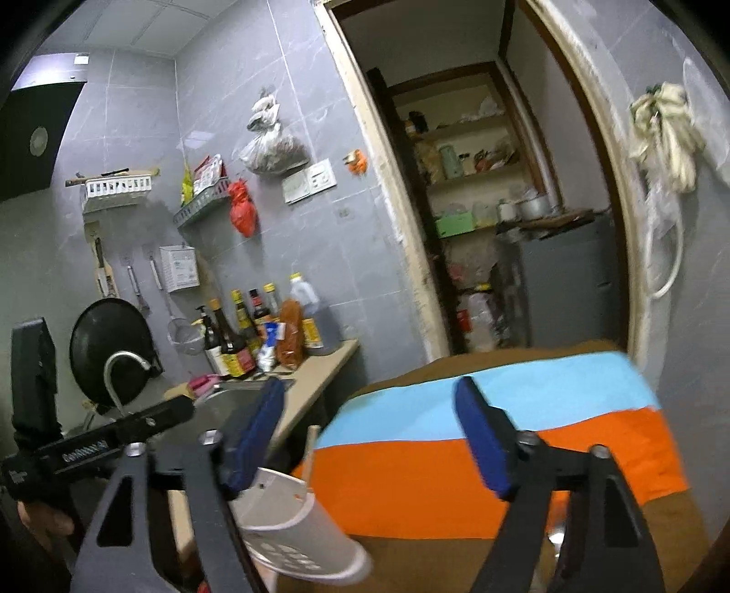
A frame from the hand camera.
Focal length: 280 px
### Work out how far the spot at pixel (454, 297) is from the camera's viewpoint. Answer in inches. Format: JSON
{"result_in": 63.9}

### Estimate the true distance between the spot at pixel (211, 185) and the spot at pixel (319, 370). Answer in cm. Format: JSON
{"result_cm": 68.2}

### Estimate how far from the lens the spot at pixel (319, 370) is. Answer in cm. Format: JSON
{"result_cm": 72.6}

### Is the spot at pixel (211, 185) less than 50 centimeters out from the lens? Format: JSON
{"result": false}

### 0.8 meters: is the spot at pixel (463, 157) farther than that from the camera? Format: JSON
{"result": true}

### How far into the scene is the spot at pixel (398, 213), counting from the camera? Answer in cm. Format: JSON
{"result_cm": 73.2}

